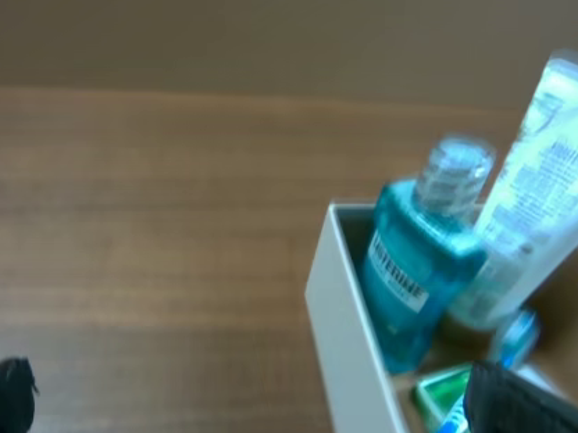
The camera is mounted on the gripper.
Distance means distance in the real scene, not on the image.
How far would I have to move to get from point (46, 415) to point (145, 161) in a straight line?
28.4 cm.
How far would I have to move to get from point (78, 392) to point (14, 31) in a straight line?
46.2 cm.
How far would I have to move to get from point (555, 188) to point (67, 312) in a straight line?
34.3 cm.
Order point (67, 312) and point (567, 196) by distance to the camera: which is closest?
Point (567, 196).
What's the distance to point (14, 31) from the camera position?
52.6 cm.
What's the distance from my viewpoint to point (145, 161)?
48.7 cm.
